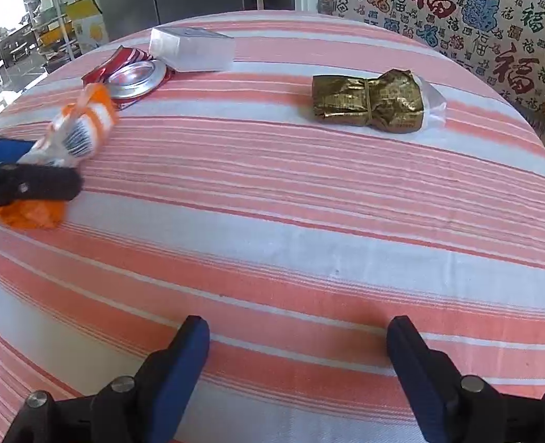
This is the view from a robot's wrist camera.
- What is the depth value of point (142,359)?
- Around 115 mm
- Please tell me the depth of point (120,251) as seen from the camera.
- Around 150 mm
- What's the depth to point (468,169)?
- Around 172 mm
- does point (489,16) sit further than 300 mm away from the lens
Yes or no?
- Yes
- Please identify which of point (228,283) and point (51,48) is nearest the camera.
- Point (228,283)
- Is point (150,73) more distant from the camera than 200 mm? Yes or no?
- Yes
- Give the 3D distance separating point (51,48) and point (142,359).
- Around 2099 mm
